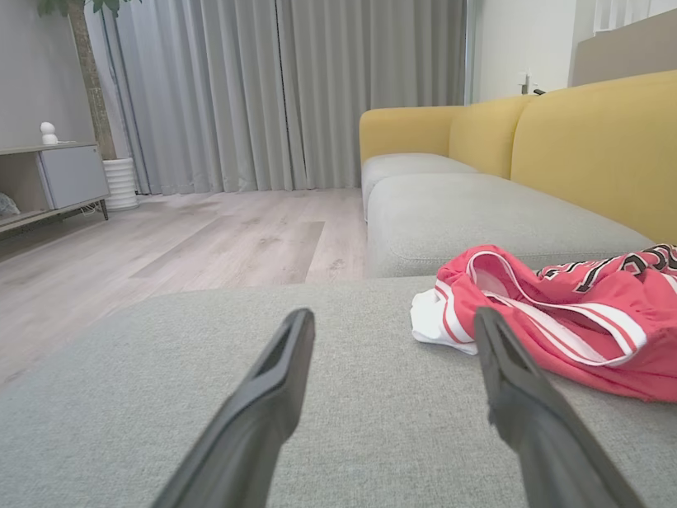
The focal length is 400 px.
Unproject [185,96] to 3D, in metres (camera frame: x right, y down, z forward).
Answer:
(-1.302, -1.352, 3.759)

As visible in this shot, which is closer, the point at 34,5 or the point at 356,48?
the point at 34,5

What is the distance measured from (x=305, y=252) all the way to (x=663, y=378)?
69.08 inches

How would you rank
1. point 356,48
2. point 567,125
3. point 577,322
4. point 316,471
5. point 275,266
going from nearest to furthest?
point 316,471, point 577,322, point 567,125, point 275,266, point 356,48

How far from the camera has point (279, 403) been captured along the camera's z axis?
0.254 ft

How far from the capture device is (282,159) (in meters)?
3.872

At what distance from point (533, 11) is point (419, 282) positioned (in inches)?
92.10

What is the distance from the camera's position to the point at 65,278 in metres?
1.811

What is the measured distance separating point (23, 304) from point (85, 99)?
2.327 meters

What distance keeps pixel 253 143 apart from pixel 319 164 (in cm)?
60.6

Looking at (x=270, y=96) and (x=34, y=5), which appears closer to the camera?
(x=34, y=5)

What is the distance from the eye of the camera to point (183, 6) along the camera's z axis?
11.739 ft

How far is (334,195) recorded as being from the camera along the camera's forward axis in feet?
11.556

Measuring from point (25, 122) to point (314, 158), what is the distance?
6.709 ft

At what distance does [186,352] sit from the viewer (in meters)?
0.367

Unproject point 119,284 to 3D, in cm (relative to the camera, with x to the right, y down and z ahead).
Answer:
(-85.7, 12.7, 169.1)

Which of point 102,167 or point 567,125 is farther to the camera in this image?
point 102,167

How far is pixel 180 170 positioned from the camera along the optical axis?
154.11 inches

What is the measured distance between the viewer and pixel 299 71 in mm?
3674

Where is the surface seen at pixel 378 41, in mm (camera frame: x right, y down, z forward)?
(359, -1824, 3586)

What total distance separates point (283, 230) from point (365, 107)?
1.855 m

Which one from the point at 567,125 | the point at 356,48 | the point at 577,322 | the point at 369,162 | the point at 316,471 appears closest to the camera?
the point at 316,471

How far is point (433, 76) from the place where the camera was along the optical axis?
3.641 metres
